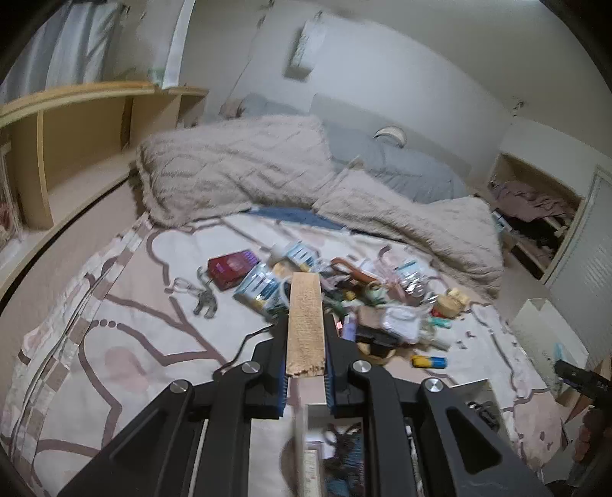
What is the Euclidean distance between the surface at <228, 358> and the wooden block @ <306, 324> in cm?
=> Around 19.7 cm, point to point.
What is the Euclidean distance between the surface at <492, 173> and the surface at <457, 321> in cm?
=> Around 154.9 cm, point to point.
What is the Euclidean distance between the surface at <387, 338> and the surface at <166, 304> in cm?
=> Around 31.9 cm, point to point.
